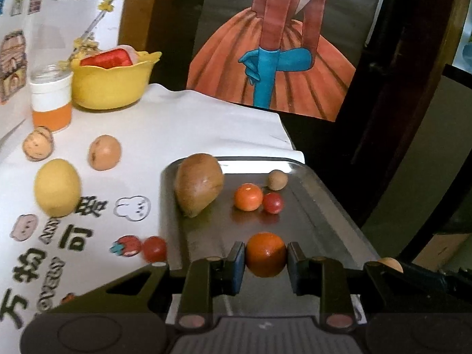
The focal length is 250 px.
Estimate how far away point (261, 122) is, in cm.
52.5
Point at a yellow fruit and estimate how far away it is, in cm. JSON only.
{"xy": [57, 185], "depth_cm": 17.6}
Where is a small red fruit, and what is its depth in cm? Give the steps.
Location: (273, 203)
Edges: (273, 192), (273, 214)
Size in pixels = 214 - 192 = 22 px
Real size ≈ 2.4 cm
Depth = focal length × real size / size in pixels = 250 × 2.4 / 22 = 27.3 cm
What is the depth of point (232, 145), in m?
0.402
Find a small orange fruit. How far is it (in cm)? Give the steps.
Location: (266, 248)
Edges: (266, 232), (266, 277)
Size in pixels = 277 - 232 = 45 px
Real size ≈ 2.6 cm
Depth = focal length × real size / size in pixels = 250 × 2.6 / 45 = 14.4 cm
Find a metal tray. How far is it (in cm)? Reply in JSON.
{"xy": [311, 219], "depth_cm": 29.6}
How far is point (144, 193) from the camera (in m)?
0.266
